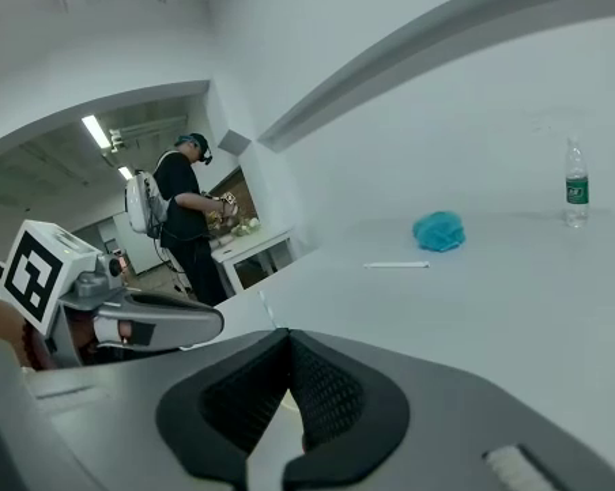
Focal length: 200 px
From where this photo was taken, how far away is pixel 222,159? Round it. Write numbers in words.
two hundred thirty-three centimetres
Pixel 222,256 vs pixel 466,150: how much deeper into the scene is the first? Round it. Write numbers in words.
fifty-seven centimetres
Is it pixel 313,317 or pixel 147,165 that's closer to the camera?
pixel 313,317
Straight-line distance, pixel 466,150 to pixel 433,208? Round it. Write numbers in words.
twenty-eight centimetres
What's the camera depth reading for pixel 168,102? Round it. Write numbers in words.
two hundred fifty centimetres
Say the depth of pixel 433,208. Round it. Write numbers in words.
eighty-four centimetres
